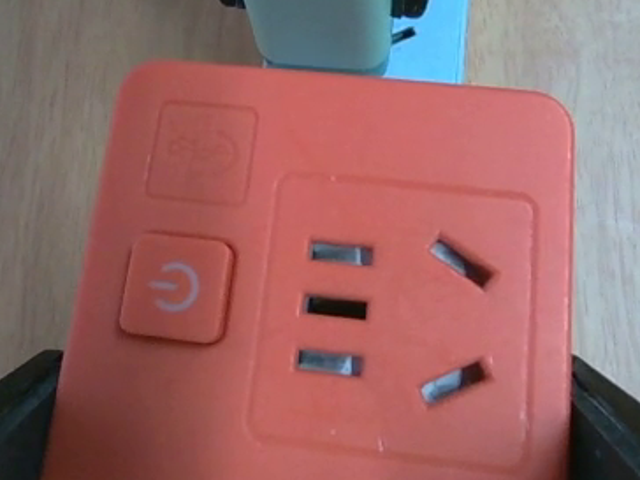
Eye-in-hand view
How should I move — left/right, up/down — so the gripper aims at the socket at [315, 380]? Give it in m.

right by 0.001 metres / up by 0.014 metres

